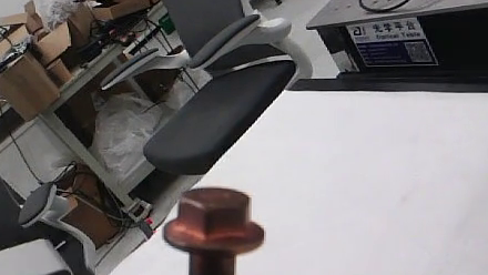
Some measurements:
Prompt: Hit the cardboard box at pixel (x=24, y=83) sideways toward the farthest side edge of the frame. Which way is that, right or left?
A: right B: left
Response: A

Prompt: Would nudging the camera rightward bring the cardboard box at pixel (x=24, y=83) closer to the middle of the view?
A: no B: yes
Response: A

